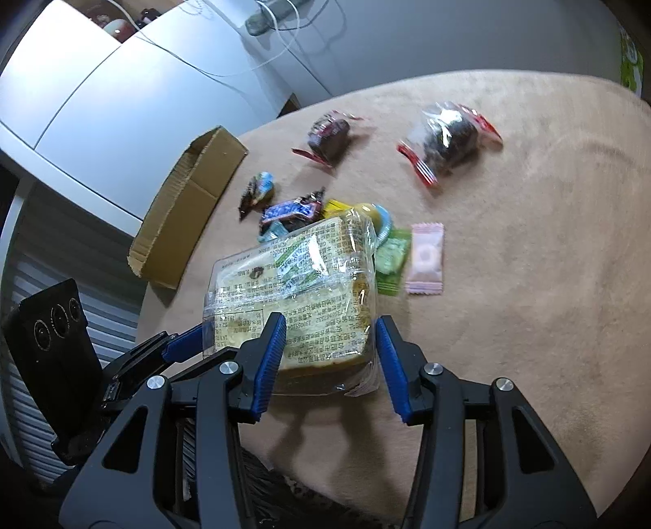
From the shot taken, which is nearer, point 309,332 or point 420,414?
point 420,414

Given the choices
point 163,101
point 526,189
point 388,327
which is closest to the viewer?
point 388,327

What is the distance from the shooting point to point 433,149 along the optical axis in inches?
6.38

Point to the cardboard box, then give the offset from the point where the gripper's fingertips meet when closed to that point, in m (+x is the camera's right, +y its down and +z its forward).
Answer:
(191,208), offset (-0.192, -0.106, 0.181)

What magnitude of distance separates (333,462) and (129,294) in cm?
63.2

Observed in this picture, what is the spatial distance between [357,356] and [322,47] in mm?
783

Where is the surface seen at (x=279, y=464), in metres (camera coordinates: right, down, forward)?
(-0.036, 0.157, 0.140)

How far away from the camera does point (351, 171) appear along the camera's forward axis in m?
0.221

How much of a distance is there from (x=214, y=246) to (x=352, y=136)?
8.39 inches

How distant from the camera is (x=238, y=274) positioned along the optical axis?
15.6cm

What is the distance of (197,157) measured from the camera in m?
0.440

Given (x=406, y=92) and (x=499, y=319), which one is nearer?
(x=499, y=319)

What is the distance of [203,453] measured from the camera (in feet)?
0.130

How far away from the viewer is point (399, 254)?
16.3 cm

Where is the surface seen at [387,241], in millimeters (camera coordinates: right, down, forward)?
(41, -11, 171)

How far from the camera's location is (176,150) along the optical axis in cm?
46.2

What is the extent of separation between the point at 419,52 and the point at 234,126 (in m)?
0.544

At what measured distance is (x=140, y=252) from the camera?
384 millimetres
